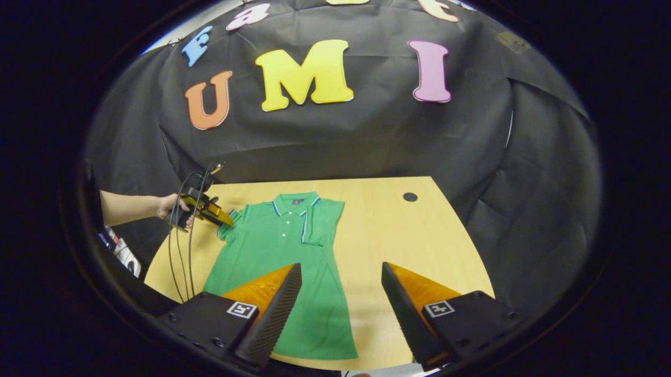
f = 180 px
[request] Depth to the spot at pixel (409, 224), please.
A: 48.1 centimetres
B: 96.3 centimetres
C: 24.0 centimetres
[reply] A
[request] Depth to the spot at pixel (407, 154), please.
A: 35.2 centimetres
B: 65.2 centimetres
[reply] B
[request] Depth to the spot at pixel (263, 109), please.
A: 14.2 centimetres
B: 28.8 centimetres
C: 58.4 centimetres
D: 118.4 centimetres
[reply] C
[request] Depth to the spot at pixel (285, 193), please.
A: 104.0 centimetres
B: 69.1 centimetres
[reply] B
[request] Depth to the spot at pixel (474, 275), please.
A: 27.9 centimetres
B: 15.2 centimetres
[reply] A
